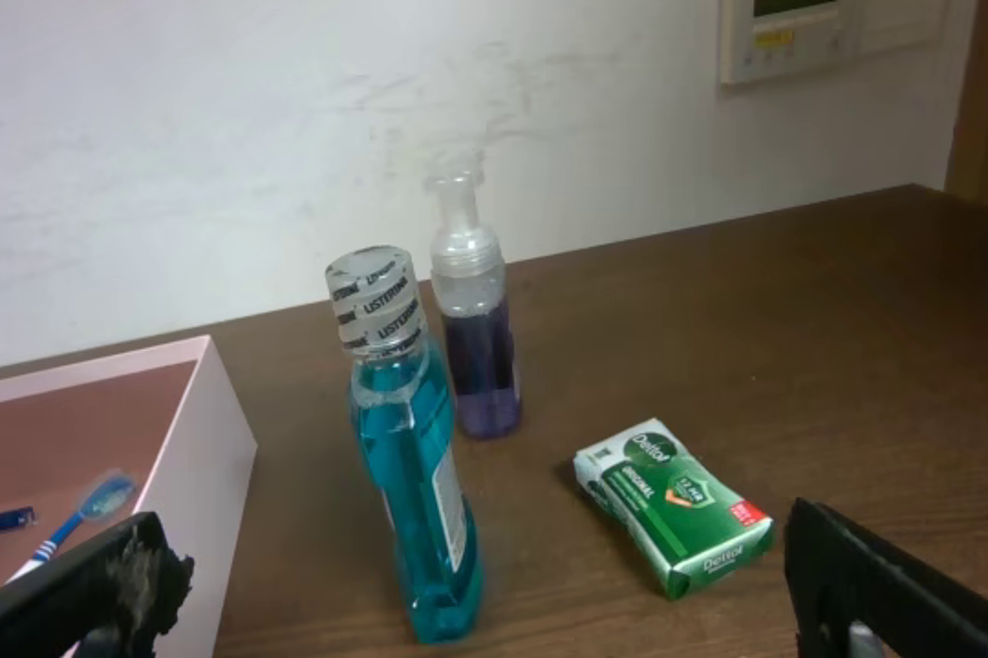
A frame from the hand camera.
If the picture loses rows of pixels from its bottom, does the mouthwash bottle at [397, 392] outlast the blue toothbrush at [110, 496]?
Yes.
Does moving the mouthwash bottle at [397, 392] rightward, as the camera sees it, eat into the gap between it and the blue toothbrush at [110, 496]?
No.
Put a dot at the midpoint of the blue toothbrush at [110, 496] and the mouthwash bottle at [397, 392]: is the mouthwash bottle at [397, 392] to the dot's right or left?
Right.
